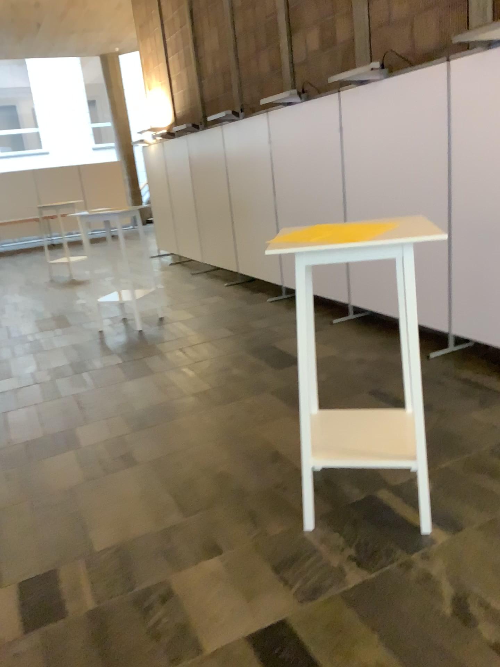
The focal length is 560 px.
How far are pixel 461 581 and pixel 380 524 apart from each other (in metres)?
0.41

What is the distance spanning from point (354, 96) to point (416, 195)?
1.04 metres

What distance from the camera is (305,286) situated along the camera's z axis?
2436mm

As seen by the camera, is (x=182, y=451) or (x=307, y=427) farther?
(x=182, y=451)

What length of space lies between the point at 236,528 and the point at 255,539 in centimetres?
11

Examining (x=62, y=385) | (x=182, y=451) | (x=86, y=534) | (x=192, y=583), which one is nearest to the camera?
(x=192, y=583)

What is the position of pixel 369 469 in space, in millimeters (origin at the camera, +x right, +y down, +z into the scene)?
(549, 635, 2574)

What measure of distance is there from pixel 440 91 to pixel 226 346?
2473 mm

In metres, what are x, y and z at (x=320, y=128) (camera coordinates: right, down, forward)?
(0.61, -1.78, 4.88)

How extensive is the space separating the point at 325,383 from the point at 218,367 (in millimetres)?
909

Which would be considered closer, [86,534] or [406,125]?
[86,534]

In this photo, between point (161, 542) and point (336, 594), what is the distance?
2.52 ft

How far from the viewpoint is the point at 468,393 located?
11.1 feet

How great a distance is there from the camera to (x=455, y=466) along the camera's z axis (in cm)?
261

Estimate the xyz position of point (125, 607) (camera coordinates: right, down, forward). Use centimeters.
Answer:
(-45, 99, 199)

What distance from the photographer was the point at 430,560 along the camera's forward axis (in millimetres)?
2059

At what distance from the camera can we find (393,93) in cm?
398

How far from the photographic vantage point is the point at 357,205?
4609mm

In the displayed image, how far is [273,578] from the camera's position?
6.74ft

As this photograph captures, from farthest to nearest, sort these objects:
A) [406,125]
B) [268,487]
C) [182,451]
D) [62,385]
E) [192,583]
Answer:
[62,385] → [406,125] → [182,451] → [268,487] → [192,583]

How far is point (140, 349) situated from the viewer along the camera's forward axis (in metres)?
4.87

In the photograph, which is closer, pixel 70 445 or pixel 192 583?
pixel 192 583

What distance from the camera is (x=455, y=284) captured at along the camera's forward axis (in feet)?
12.7
